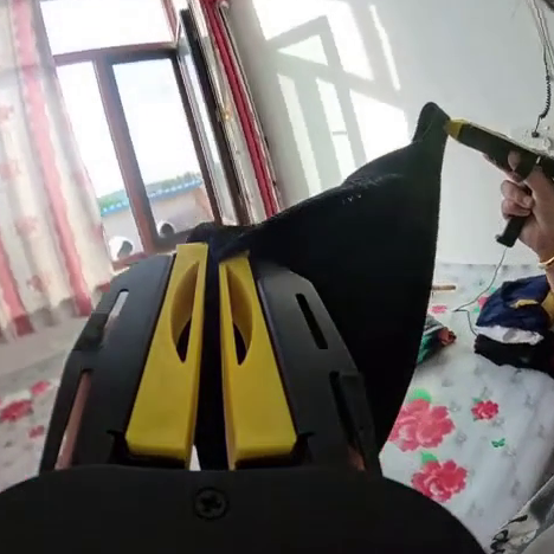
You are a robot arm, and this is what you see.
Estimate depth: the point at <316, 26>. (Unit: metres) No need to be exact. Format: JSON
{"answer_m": 1.7}

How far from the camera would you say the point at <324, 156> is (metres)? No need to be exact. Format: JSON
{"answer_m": 2.1}

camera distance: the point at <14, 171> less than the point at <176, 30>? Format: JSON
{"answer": true}

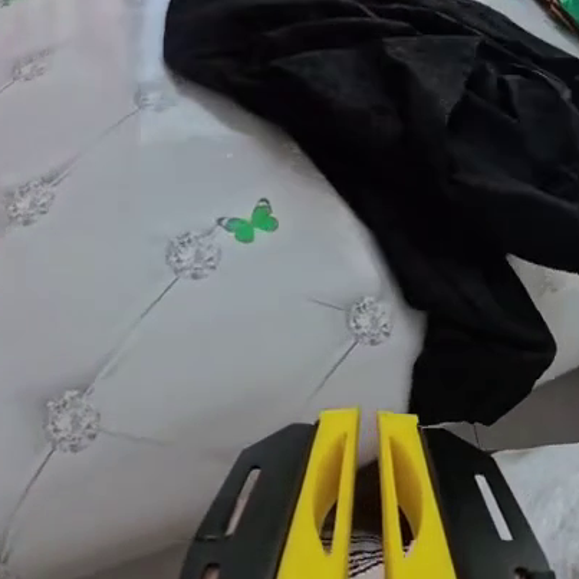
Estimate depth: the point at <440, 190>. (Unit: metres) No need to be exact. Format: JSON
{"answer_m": 0.3}

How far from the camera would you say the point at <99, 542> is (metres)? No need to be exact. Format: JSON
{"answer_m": 0.2}

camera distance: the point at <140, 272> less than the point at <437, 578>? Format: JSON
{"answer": false}

